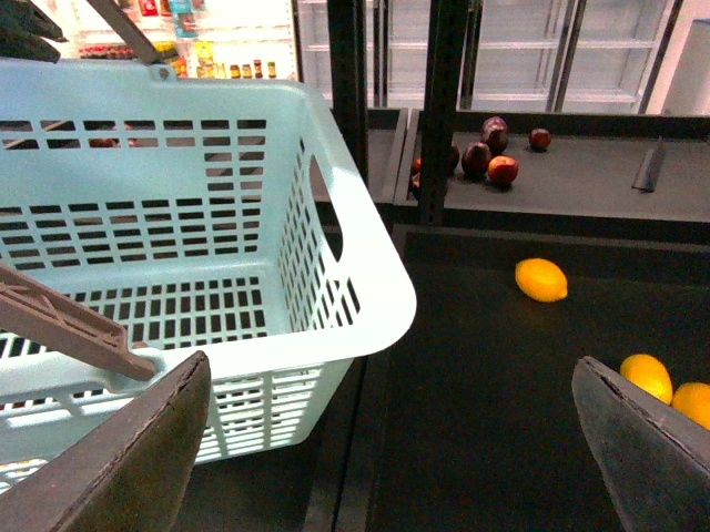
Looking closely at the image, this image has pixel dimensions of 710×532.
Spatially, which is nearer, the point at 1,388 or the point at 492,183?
the point at 1,388

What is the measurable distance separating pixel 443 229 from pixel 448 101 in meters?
0.22

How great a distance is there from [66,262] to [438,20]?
609 millimetres

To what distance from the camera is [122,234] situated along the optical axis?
42.2 cm

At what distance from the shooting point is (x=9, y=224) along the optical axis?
38.5 cm

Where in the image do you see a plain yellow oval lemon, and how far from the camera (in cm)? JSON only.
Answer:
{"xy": [540, 280], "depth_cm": 74.5}

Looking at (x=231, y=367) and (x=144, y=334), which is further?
(x=144, y=334)

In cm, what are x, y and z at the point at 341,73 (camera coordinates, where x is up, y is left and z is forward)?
(33.1, 2.4, 73.6)

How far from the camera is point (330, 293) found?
11.39 inches

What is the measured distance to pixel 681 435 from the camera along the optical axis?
0.239 ft

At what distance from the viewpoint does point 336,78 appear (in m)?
0.74

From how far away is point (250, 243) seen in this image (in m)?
0.46

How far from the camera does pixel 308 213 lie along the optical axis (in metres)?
0.35

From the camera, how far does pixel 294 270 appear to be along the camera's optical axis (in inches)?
15.72

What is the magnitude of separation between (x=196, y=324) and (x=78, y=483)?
1.236 feet

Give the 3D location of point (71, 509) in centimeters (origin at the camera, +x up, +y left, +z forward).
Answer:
(-3.2, 3.8, 5.8)

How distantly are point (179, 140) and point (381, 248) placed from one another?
0.774 ft

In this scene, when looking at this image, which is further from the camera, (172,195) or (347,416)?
(347,416)
